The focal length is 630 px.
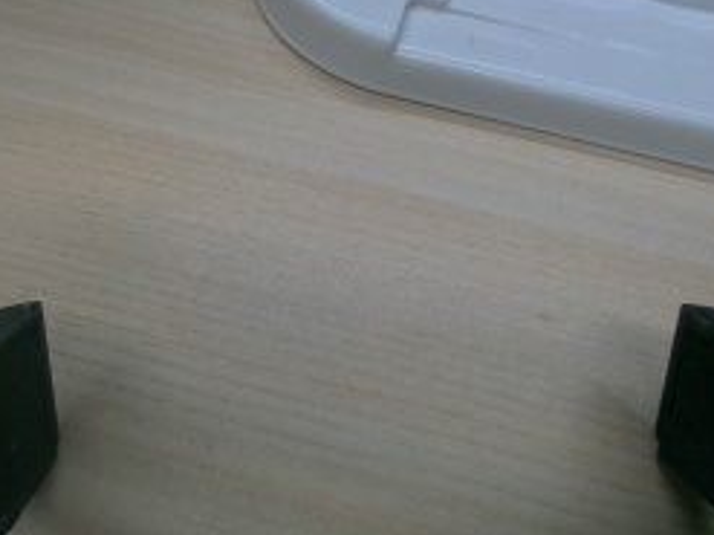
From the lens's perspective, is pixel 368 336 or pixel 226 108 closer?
pixel 368 336

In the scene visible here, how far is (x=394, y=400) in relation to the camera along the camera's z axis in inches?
3.94

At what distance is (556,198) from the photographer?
0.12 meters

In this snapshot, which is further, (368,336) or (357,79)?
(357,79)

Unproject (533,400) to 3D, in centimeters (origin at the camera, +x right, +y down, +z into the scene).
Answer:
(2.8, 2.1, 10.2)

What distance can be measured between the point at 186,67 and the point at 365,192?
0.05 m

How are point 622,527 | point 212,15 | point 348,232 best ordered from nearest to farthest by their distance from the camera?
point 622,527 < point 348,232 < point 212,15

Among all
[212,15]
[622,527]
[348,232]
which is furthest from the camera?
[212,15]

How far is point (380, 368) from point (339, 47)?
6.6 centimetres

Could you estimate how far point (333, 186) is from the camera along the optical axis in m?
0.12

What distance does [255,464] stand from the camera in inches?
3.67

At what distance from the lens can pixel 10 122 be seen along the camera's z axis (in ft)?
0.39

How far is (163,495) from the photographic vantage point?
90 mm

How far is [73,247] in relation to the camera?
0.11 m

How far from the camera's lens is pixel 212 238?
111 mm

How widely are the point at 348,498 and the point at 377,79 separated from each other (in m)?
0.08

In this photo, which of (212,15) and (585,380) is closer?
(585,380)

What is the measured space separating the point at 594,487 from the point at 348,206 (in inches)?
2.41

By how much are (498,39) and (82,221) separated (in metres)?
0.09

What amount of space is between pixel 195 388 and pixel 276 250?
2.8cm

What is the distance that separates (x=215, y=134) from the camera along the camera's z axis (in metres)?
0.12

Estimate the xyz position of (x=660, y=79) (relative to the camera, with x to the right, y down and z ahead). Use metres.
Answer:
(0.057, -0.036, 0.125)

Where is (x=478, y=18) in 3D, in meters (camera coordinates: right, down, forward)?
(0.024, -0.049, 0.128)
